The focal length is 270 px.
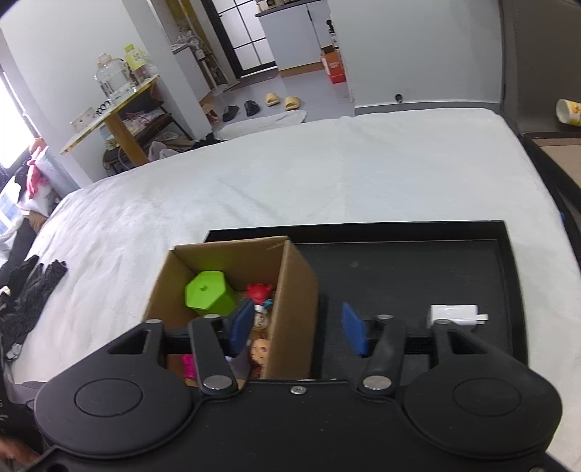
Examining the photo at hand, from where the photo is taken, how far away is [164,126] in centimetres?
145.7

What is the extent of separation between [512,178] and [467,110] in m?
0.228

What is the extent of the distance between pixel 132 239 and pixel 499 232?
2.206 feet

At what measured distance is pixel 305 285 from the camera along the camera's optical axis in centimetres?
24.9

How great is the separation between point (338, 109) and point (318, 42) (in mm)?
1068

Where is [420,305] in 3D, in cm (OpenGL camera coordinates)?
(13.0, -6.8, -25.9)

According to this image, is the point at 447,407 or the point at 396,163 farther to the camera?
the point at 396,163

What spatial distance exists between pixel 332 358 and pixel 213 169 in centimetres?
49.8

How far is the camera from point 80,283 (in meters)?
0.503

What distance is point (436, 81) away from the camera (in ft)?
3.732

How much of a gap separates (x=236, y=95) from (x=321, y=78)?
896 mm

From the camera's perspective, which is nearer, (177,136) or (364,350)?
(364,350)

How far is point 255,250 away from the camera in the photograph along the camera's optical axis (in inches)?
10.33

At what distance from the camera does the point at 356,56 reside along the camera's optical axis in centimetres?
116.8

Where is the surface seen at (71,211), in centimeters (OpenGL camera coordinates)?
(-97.7, 12.9, -85.3)

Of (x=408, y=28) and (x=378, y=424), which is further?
(x=408, y=28)

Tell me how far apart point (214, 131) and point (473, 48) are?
1.853 meters

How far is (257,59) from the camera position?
2622 millimetres

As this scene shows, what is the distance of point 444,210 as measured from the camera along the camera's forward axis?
32.7cm

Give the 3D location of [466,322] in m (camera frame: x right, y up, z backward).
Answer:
(0.152, -0.073, -0.202)

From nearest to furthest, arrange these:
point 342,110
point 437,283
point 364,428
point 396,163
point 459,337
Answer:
1. point 364,428
2. point 459,337
3. point 437,283
4. point 396,163
5. point 342,110

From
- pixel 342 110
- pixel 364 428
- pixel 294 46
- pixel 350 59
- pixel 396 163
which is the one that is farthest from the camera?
pixel 294 46

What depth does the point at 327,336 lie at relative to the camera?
0.895ft
